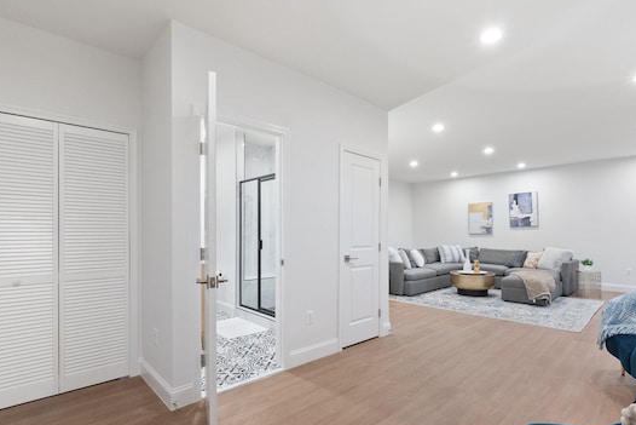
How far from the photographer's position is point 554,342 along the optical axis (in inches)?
133

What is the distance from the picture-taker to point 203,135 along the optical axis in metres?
2.54

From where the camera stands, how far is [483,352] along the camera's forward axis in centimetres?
314

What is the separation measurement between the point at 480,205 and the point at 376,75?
21.3 ft

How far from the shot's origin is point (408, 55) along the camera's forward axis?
107 inches

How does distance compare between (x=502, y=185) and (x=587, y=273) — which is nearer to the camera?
(x=587, y=273)

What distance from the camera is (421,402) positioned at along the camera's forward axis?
223 cm

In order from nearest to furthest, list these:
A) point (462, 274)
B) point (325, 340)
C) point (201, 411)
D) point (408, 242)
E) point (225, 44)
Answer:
1. point (201, 411)
2. point (225, 44)
3. point (325, 340)
4. point (462, 274)
5. point (408, 242)

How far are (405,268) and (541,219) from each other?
3.63m

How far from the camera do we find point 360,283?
3.51 metres

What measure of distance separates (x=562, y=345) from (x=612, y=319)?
884 millimetres

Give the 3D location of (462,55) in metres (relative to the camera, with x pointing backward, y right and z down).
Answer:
(-2.68, 1.18, -1.27)

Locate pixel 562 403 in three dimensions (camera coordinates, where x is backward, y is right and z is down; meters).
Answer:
(-2.14, 1.71, 1.33)

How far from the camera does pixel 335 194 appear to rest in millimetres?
3306

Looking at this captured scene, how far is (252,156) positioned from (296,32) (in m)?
2.44

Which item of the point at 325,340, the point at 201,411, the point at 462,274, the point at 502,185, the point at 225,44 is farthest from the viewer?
the point at 502,185

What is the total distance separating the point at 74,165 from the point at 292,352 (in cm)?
230

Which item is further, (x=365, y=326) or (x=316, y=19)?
(x=365, y=326)

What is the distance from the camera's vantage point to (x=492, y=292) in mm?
6196

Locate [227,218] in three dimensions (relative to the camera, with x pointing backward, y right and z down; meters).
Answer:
(-5.01, -1.31, 0.10)

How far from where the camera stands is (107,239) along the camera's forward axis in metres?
2.81

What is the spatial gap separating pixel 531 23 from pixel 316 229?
2.26m

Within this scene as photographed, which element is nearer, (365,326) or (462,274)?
(365,326)
